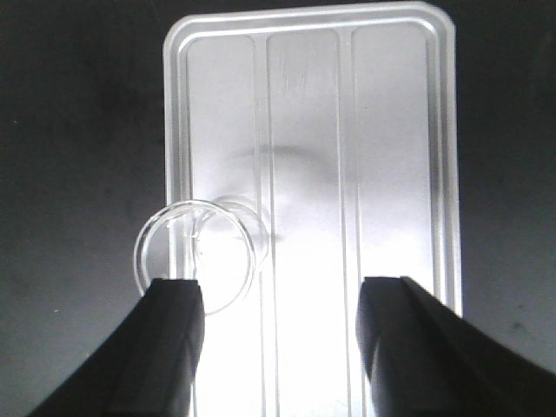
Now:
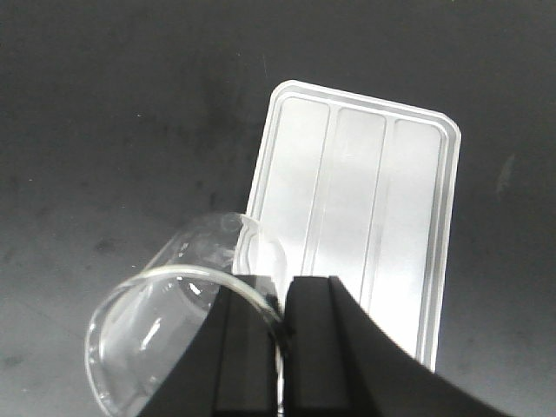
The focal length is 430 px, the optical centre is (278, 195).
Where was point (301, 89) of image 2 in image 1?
[206, 25]
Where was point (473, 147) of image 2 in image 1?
[481, 36]
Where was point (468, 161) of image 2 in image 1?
[476, 60]
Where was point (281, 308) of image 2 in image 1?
on the gripper
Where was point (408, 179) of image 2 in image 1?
[386, 113]
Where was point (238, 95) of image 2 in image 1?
[129, 58]
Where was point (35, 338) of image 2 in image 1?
out of view
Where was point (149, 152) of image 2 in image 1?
[40, 165]
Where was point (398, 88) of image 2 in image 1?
out of view
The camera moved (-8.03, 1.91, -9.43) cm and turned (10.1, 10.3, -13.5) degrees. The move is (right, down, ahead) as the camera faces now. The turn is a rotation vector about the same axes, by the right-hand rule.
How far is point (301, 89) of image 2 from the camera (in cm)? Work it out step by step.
Same point in image 1: (206, 25)
Lens distortion: small
Without the rotation = (206, 25) rotated by (-10.1, -10.3, 13.5) degrees = (163, 82)
Shift in x = 163 - 301 = -138 px
Pixels from centre = 163 - 278 = -115 px
Depth = (focal length × move right - pixels from centre × move ahead) / shift = (430 × (-8.03) - (-115) × (-9.43)) / (-138) = (-3452.9 - 1084.45) / (-138) = -4537.35 / (-138) = 32.9 cm
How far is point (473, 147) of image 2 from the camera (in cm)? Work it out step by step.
Same point in image 1: (481, 36)
Lens distortion: small
Without the rotation = (481, 36) rotated by (-10.1, -10.3, 13.5) degrees = (407, 162)
Shift in x = 407 - 473 = -66 px
Pixels from centre = 407 - 278 = 129 px
Depth = (focal length × move right - pixels from centre × move ahead) / shift = (430 × (-8.03) - 129 × (-9.43)) / (-66) = (-3452.9 - (-1216.47)) / (-66) = -2236.43 / (-66) = 33.9 cm
